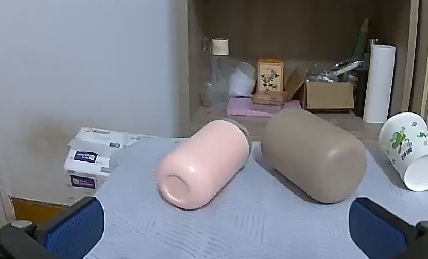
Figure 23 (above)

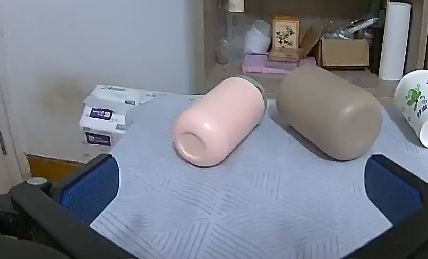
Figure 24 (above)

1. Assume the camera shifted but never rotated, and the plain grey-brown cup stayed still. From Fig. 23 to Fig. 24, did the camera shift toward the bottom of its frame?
yes
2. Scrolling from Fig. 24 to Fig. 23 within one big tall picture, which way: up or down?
up
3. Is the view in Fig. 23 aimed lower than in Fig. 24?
no
